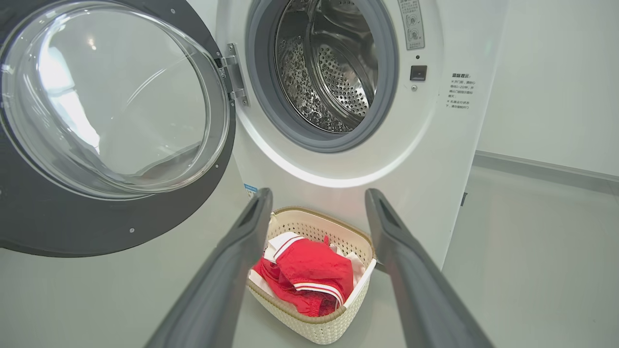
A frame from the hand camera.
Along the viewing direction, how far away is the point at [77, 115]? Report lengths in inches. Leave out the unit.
12.6

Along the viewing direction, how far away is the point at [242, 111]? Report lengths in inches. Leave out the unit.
22.7

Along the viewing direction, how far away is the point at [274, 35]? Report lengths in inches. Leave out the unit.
18.4

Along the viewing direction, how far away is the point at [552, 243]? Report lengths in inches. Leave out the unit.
24.2

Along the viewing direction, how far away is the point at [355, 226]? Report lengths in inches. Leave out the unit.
21.9

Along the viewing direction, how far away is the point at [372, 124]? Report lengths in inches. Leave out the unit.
17.0

